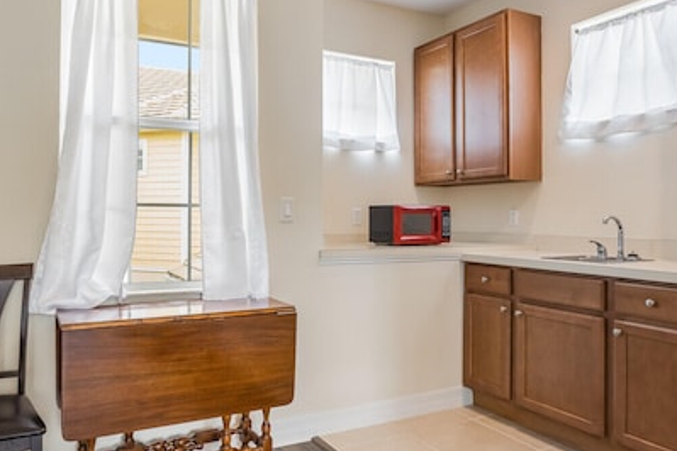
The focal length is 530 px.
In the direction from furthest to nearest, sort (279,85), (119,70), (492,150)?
(492,150) > (279,85) > (119,70)

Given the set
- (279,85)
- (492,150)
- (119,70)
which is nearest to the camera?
(119,70)

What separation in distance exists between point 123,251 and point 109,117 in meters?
0.59

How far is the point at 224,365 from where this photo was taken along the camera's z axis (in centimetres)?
211

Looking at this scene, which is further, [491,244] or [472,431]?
[491,244]

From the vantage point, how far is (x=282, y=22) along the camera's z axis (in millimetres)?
2679

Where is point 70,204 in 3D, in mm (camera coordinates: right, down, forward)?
(-1121, -89, 2107)

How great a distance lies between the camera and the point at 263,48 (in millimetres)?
2624

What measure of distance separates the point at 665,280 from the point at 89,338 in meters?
2.30

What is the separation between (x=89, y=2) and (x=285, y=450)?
7.48 feet

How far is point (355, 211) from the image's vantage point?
3.89 metres

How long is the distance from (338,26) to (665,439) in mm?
3062

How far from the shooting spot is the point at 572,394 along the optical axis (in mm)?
2668

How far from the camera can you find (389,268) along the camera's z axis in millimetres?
3031

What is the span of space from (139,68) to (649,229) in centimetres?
277

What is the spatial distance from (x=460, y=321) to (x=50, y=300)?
2.30 metres

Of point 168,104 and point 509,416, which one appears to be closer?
point 168,104

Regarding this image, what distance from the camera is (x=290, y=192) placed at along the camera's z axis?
2.72 metres

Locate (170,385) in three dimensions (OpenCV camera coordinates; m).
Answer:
(-0.65, 0.62, 1.99)

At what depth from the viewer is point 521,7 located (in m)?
3.69

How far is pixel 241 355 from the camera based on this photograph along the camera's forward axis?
2148mm

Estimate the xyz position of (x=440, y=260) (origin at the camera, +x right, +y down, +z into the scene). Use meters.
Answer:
(0.59, 0.21, 3.22)

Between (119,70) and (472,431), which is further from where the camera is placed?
(472,431)
